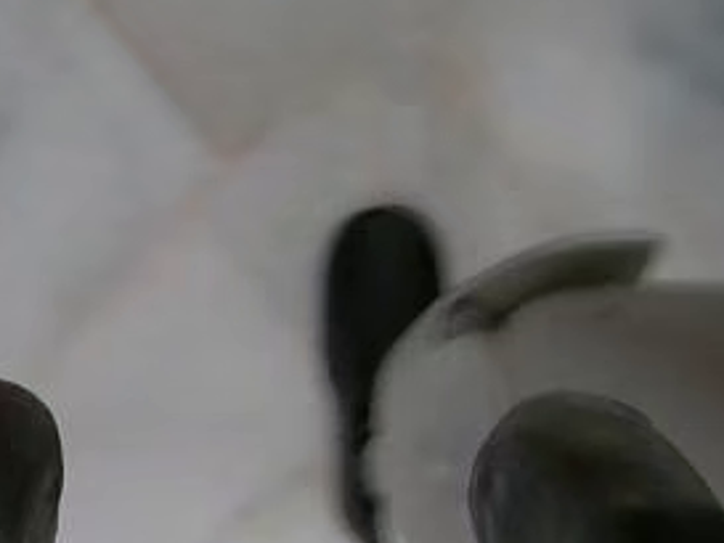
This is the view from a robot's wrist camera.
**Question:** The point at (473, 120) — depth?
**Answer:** 62.1 cm

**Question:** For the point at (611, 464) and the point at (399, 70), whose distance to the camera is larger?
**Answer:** The point at (399, 70)

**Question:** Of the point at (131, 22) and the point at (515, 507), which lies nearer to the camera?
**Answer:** The point at (515, 507)

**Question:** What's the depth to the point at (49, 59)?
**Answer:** 58.7 cm

